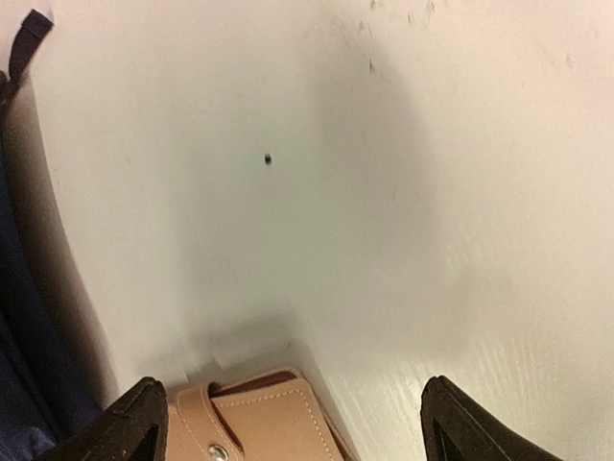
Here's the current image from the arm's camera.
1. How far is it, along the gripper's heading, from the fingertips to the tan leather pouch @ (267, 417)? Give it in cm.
1.6 cm forward.
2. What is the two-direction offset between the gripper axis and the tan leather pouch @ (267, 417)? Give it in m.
Shift 0.016 m left and 0.039 m down.
